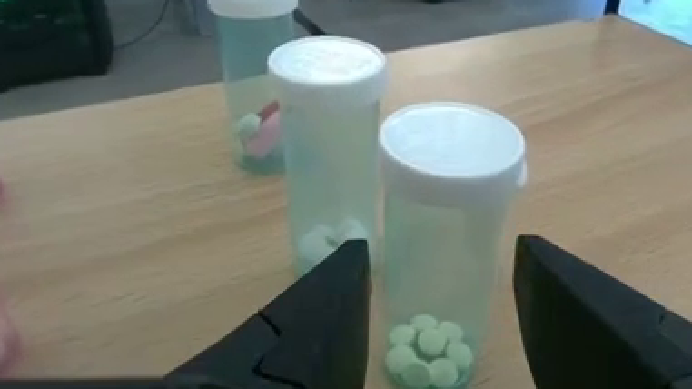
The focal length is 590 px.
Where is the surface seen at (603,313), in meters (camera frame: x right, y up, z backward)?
(0.032, -0.015, -0.072)

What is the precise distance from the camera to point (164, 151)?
0.215 m

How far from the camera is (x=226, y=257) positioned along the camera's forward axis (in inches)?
6.69

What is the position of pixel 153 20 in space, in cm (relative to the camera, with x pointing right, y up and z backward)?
(-96.6, 87.8, -299.2)

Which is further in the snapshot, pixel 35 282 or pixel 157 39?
pixel 157 39

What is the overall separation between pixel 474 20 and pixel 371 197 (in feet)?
9.694

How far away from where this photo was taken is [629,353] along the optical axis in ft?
0.208

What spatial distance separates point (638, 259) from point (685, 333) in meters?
0.110

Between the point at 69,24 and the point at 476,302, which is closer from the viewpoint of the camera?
the point at 476,302

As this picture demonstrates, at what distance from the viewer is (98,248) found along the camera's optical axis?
0.174 meters

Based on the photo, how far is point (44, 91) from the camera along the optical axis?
2.376m

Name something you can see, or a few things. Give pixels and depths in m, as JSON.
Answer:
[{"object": "shelf", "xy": [672, 175], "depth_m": 0.200}, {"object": "teal-green bottle", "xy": [447, 248], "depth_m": 0.111}]

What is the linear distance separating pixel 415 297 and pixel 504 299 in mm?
42

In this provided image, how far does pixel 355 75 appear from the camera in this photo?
0.420 feet

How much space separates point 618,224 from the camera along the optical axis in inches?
7.05

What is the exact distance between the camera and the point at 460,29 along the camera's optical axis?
2807 millimetres

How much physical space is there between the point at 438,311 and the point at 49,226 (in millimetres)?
123

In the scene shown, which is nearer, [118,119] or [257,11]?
[257,11]
